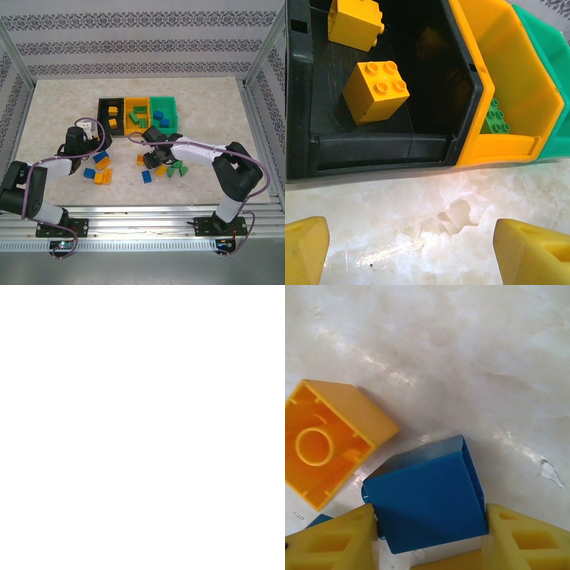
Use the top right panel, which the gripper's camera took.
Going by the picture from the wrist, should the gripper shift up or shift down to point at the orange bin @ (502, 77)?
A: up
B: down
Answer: A: up
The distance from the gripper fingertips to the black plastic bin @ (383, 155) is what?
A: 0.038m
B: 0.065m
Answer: B: 0.065m
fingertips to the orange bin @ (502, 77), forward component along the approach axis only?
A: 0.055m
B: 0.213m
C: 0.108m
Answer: B: 0.213m
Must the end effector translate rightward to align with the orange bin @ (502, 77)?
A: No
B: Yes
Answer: B: Yes
